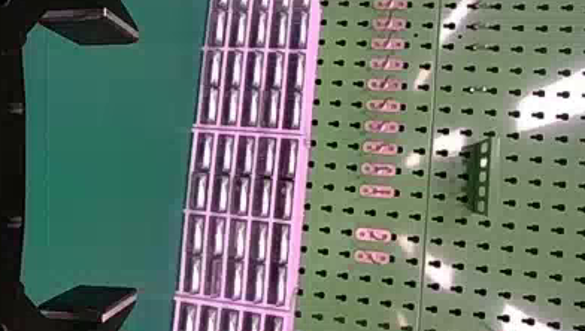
<question>Compared with the spot at (342, 242), is the spot at (172, 318) closer to the camera? Format: JSON</question>
<answer>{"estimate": true}</answer>
<question>Please compare the spot at (133, 205) and the spot at (378, 157) and say which is nearer to the camera. Format: JSON</question>
<answer>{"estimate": "spot at (133, 205)"}</answer>
<question>Distance from camera to the spot at (323, 199) minus distance to the spot at (212, 49): what is it? [centimetres] Format: JSON</question>
<answer>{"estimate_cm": 10.3}</answer>
<question>I want to know how far the spot at (329, 167) is from the camera. [centimetres] Format: JSON</question>
<answer>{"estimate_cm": 76.4}</answer>
